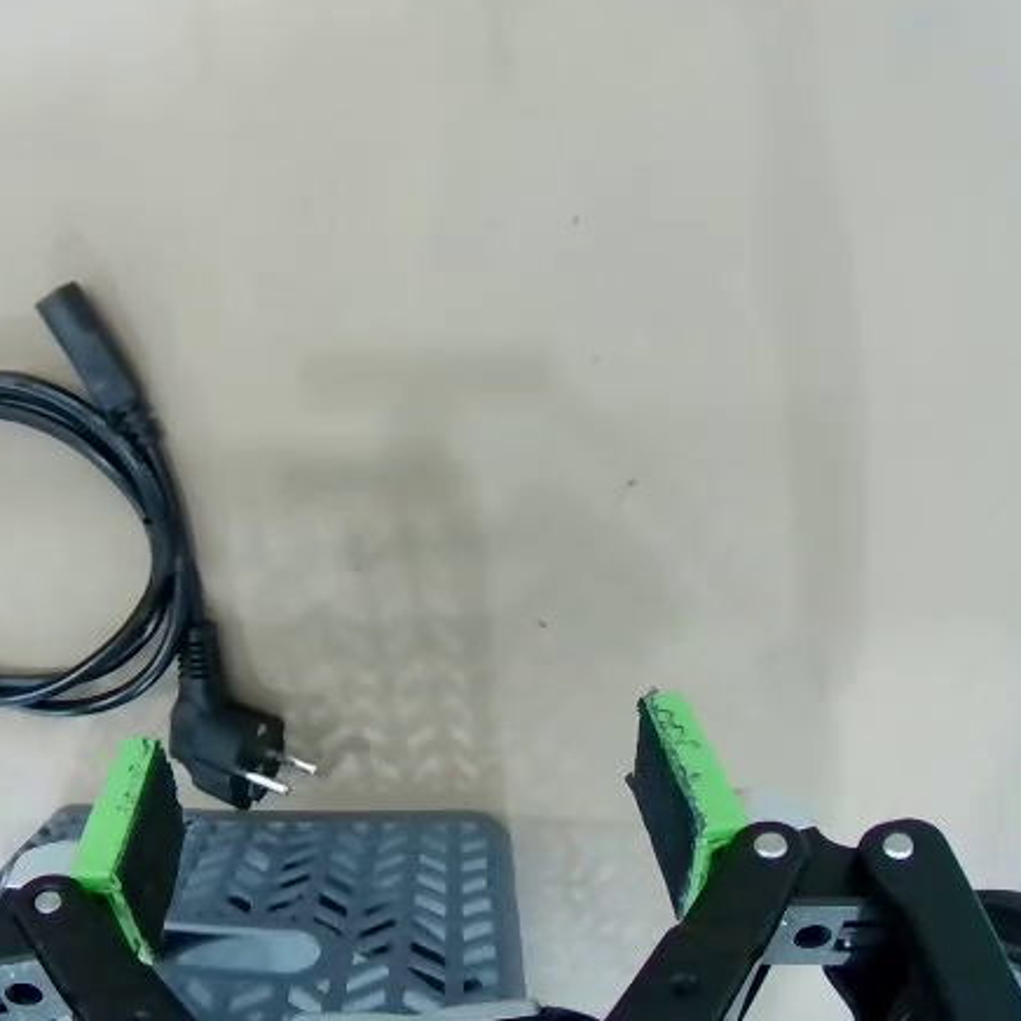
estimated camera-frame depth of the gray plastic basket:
0.255 m
